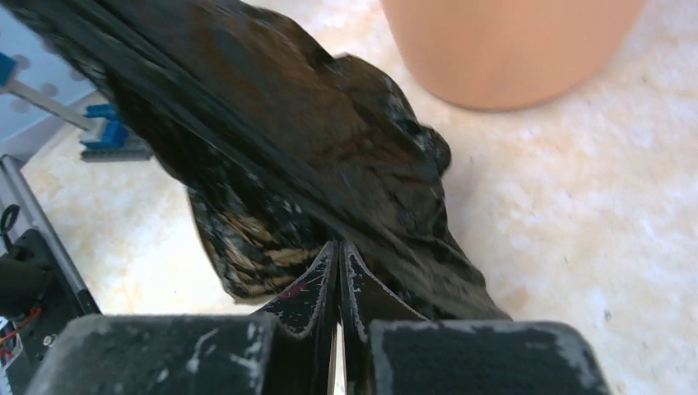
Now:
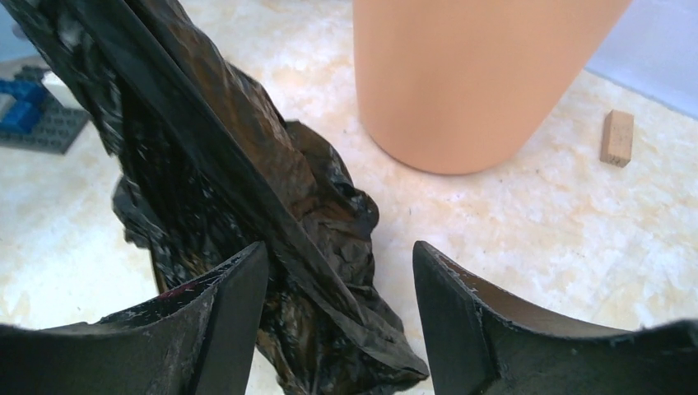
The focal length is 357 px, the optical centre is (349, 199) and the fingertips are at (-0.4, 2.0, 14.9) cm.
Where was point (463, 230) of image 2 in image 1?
[539, 173]
